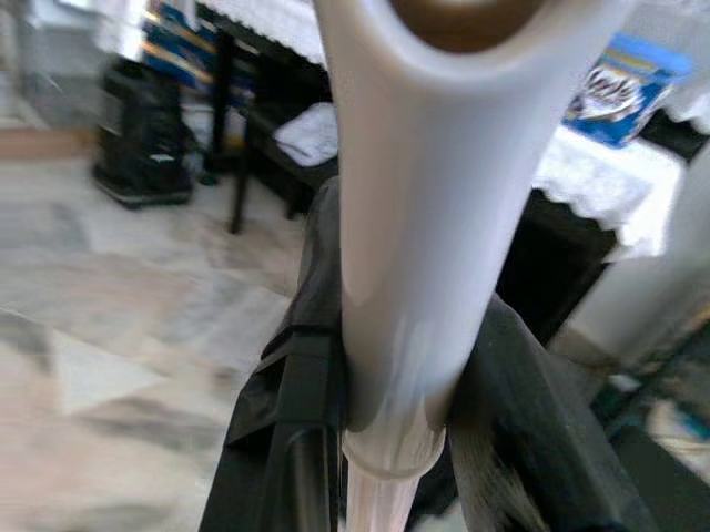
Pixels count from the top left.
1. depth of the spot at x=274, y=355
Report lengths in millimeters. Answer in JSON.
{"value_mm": 70}
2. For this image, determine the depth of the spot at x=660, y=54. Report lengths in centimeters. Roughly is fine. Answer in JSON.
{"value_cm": 80}
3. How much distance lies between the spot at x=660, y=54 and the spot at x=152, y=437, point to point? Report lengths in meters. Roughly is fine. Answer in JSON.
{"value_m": 1.19}
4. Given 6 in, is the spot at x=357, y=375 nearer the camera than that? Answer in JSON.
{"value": true}
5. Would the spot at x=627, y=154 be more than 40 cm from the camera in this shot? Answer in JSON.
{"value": true}
